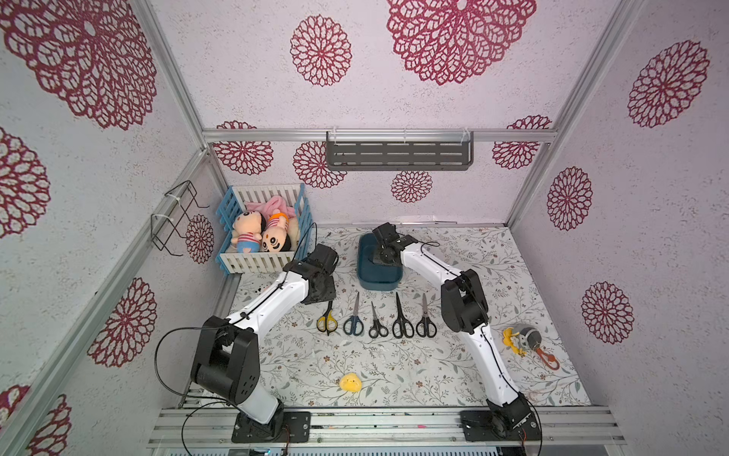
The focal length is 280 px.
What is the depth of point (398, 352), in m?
0.889
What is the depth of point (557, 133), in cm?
93.8
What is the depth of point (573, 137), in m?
0.918
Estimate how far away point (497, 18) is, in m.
0.738
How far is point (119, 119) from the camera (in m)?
0.646
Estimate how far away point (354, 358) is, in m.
0.876
